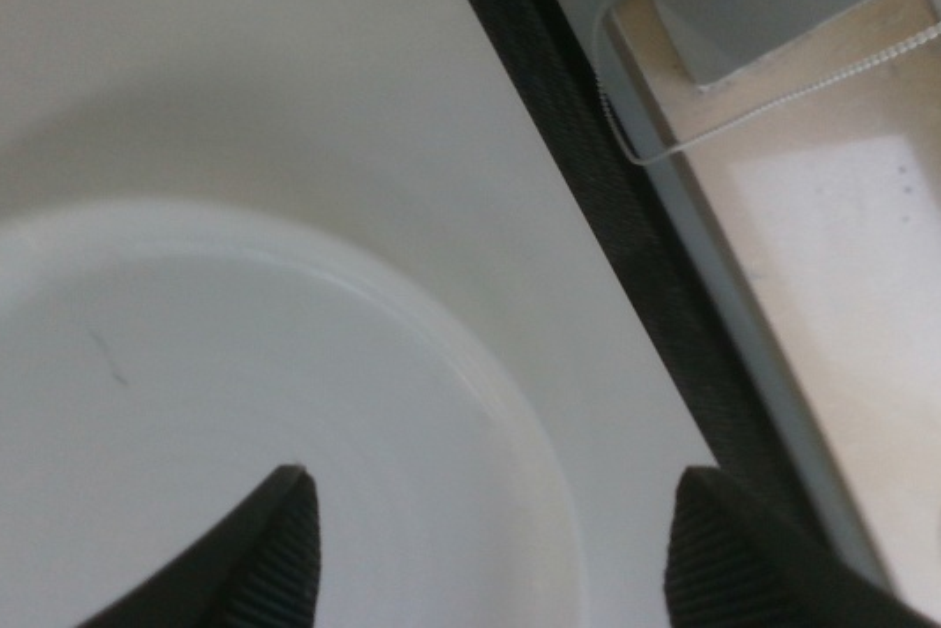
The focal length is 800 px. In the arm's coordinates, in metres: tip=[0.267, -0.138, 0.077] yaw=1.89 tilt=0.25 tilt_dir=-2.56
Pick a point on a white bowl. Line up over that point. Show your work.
White bowl: pixel (152, 417)
Where the gripper would land: (499, 397)
Offset right in the image ≈ -0.083 m
Offset up in the image ≈ -0.004 m
Image right, in the arm's axes = (cos(yaw), sin(yaw)) = (cos(1.89), sin(1.89)) = (-0.314, 0.949)
Image up, in the arm's axes = (-sin(yaw), cos(yaw)) = (-0.949, -0.314)
Move = offset right × image right + offset up × image up = -0.083 × (-0.314, 0.949) + (-0.004) × (-0.949, -0.314) = (0.030, -0.078) m
New position = tip + move = (0.267, -0.138) + (0.030, -0.078) = (0.297, -0.216) m
Length of the move = √(0.030² + (-0.078)²) = 0.084 m
Lined up already (within 0.02 m)? 0.084 ≥ 0.02, so no
